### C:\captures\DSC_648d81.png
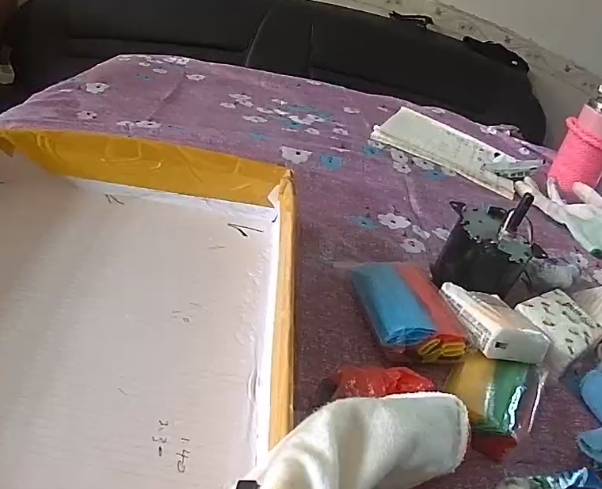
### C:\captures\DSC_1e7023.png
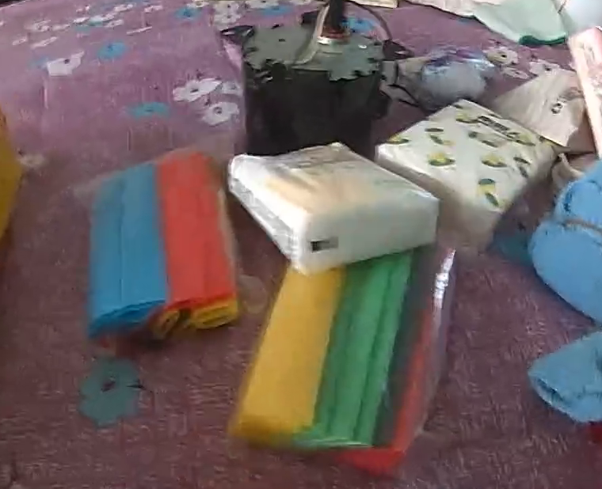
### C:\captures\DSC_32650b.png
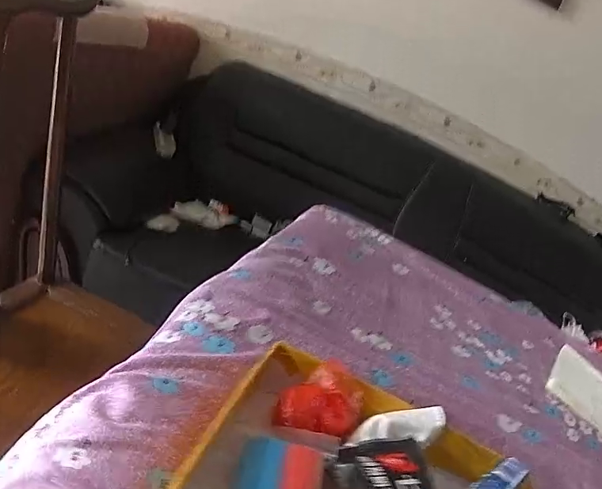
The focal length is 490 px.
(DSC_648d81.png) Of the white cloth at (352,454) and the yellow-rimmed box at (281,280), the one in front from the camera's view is the white cloth.
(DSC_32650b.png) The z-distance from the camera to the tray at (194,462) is 8.7 inches.
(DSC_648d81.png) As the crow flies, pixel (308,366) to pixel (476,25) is 72.7 inches.
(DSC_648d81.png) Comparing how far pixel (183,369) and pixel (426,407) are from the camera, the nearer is pixel (426,407).
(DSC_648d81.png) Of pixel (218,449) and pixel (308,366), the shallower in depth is pixel (218,449).
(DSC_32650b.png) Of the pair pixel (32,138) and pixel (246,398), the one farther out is pixel (32,138).
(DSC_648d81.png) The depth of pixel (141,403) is 7.5 inches.
